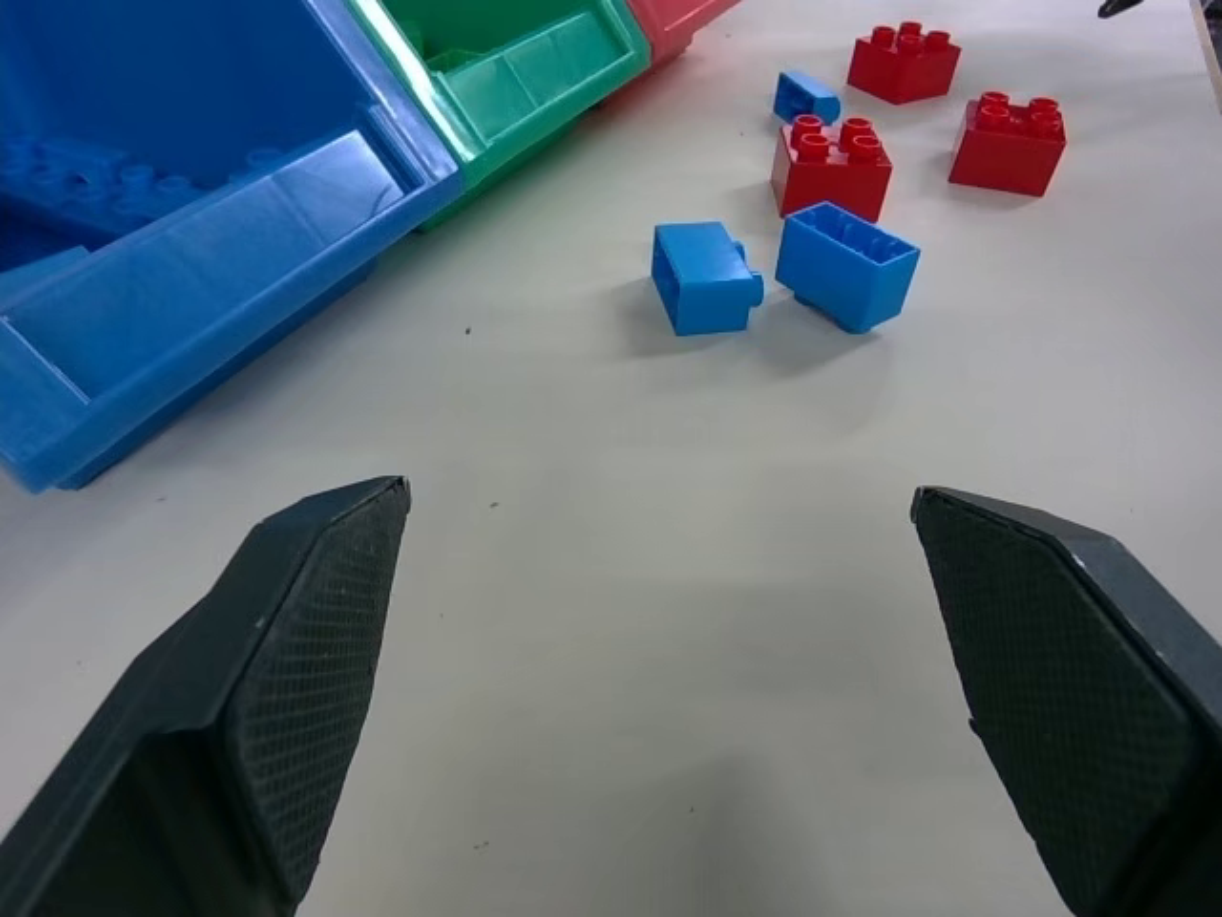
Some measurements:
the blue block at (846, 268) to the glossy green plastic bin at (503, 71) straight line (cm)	11.8
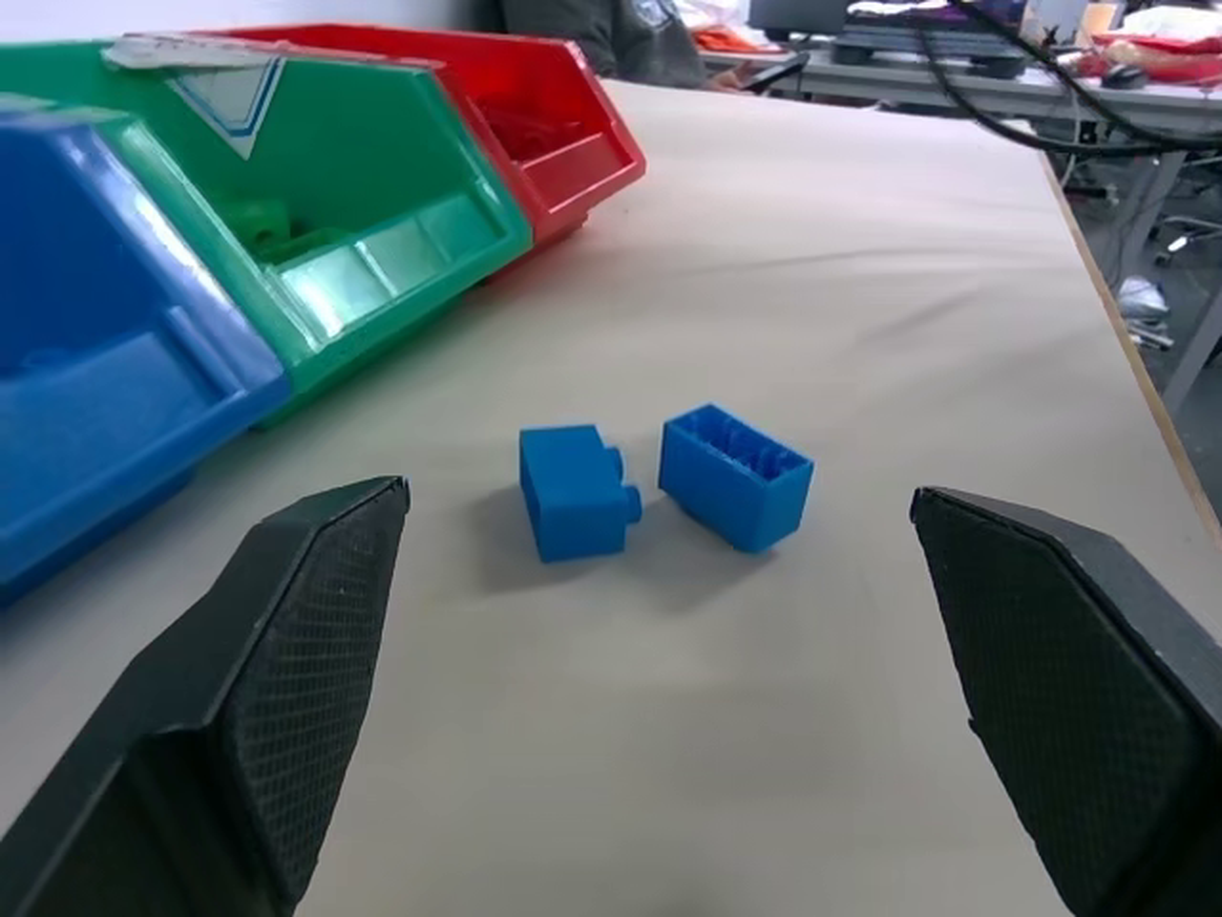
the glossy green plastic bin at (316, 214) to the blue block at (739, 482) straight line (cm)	21.0
